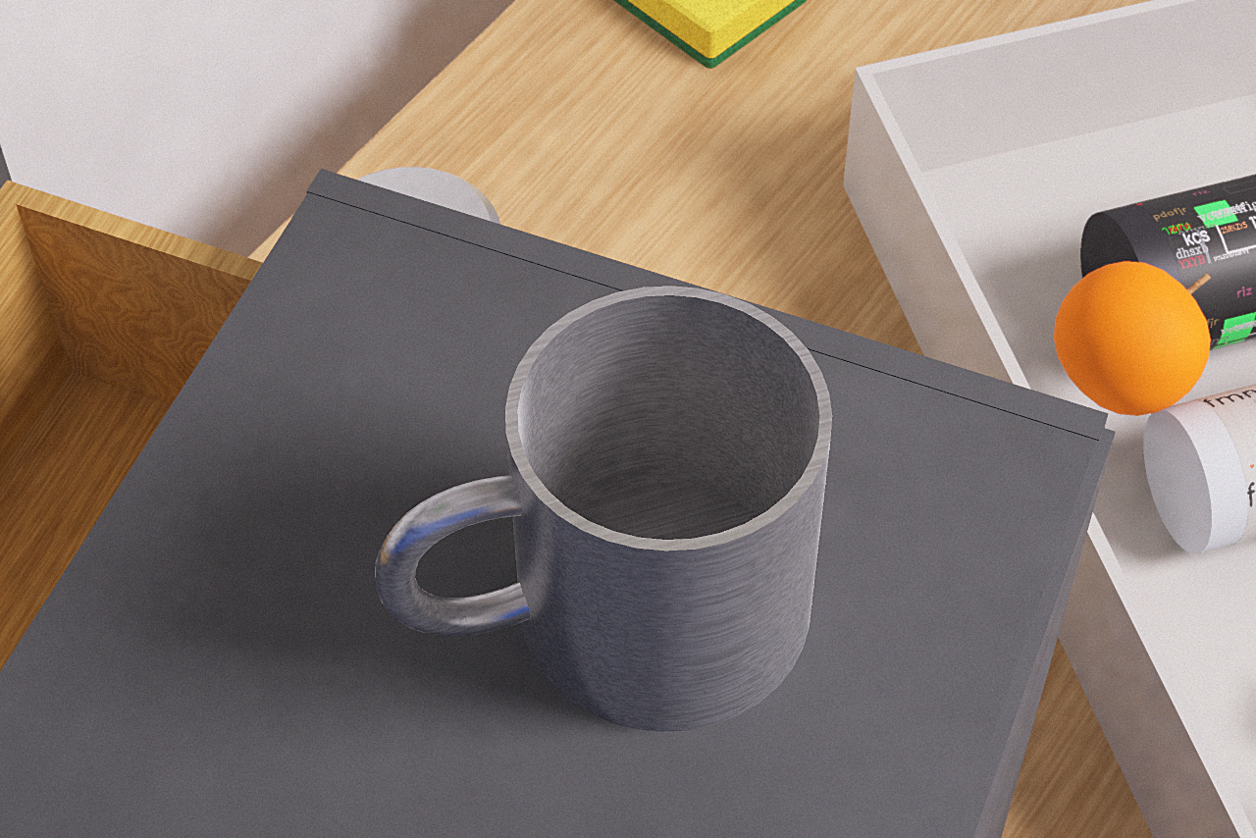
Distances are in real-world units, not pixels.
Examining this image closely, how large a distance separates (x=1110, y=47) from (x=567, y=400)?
514 millimetres

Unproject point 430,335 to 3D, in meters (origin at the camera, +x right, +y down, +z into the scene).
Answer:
(-0.057, -0.024, 0.686)

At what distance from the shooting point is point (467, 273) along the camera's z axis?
70.0cm

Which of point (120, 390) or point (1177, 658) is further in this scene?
point (1177, 658)

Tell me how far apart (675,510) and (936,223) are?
13.51 inches

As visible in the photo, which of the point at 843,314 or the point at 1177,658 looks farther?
the point at 843,314

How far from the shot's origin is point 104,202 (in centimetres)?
109.8

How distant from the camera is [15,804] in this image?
0.599 metres

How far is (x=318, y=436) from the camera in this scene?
2.183 feet

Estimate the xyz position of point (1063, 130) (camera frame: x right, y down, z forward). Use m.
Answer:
(0.197, -0.131, 1.072)

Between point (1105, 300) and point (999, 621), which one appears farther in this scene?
point (1105, 300)

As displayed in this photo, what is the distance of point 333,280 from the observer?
2.292 ft

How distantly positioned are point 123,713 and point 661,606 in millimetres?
152

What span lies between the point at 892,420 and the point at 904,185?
12.88 inches

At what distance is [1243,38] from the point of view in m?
1.058

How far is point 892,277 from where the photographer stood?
40.36 inches

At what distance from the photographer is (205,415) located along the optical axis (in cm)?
67.0
